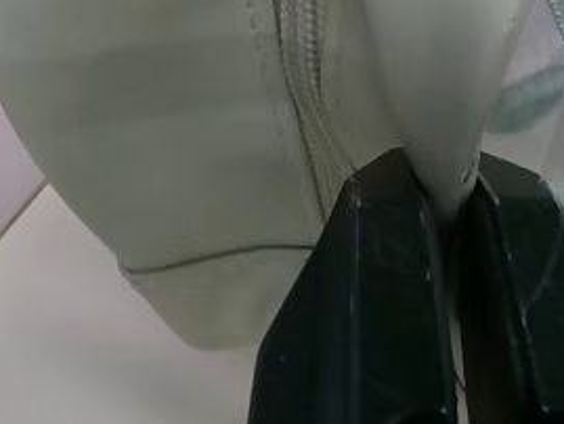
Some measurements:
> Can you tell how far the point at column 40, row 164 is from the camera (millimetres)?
142 millimetres.
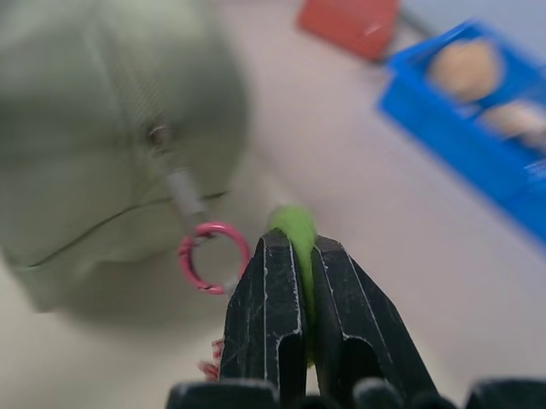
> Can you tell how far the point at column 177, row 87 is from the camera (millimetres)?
123 millimetres.
